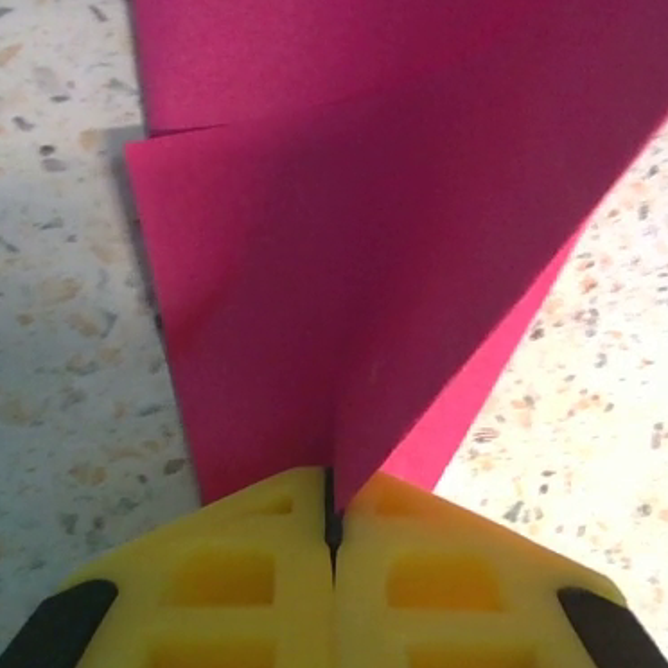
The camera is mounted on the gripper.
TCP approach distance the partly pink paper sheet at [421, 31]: 1.6 inches.
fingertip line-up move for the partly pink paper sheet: 0.5 inches right; 2.1 inches up.
